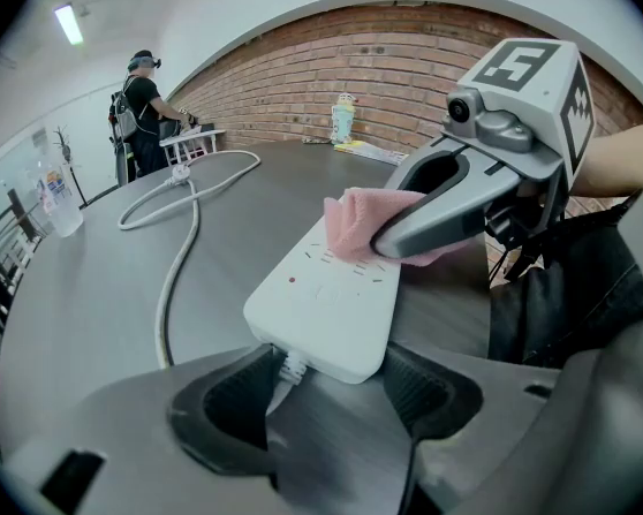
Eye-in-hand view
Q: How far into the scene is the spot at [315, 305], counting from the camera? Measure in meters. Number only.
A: 0.099
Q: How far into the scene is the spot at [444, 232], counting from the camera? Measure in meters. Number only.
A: 0.093
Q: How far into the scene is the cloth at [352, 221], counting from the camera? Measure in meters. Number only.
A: 0.106
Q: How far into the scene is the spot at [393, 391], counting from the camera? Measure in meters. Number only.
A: 0.070
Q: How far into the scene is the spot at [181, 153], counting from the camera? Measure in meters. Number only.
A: 1.297
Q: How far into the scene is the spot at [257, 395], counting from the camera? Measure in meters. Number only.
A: 0.066
